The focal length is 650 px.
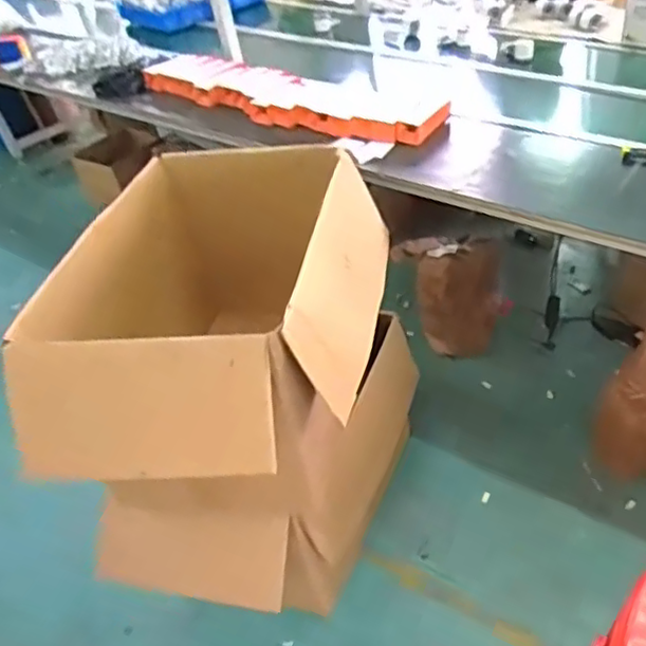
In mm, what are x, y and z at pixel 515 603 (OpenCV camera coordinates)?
(543, 798, 1676)

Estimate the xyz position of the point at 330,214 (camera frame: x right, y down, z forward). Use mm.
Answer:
(24, -193, 1275)

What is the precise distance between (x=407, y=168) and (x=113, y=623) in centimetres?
142.8

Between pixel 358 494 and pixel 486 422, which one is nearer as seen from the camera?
pixel 358 494

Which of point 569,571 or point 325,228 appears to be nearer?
point 325,228

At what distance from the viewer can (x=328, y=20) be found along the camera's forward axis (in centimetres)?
263.5

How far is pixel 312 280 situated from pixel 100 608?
1081 millimetres

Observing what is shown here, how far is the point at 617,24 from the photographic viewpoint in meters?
2.35

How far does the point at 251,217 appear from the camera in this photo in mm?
1777

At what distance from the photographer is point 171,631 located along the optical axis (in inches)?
67.50

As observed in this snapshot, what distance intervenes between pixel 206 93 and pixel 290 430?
135.0 cm

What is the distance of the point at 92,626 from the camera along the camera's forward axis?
64.64 inches

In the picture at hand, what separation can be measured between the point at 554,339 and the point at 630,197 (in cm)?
72.1

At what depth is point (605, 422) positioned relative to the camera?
1612mm

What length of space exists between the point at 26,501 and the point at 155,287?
1.947 feet

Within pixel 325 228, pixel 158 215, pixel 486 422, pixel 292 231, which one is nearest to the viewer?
pixel 325 228

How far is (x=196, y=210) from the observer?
1.69 metres

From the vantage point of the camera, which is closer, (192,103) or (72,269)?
(72,269)

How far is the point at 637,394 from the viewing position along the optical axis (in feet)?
4.99

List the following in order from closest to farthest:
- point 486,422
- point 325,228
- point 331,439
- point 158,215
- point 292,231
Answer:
1. point 325,228
2. point 331,439
3. point 158,215
4. point 292,231
5. point 486,422

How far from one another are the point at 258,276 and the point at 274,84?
1.916 ft

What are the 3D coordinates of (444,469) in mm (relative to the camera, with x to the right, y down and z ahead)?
(362, 440, 1847)

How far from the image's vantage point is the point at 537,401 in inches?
81.86
